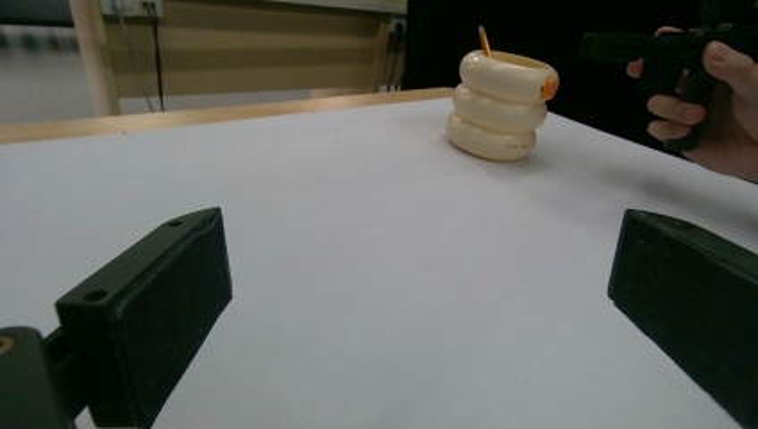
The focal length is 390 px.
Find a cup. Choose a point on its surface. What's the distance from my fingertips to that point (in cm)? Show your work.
Where the fingertips would meet: pixel (413, 221), depth ~ 11.2 cm
Cup: pixel (506, 88), depth ~ 37.8 cm
Ahead = object depth - fingertip depth = 37.8 - 11.2 = 26.6 cm
Right of the fingertips ~ 11.5 cm
Down from the fingertips ~ -12.5 cm
Total distance = sqrt(ahead**2 + right**2 + down**2) = sqrt(26.6**2 + 11.5**2 + (-12.5)**2) = 31.6 cm
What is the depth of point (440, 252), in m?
0.265
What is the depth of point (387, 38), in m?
1.875
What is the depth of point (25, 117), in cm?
182.4
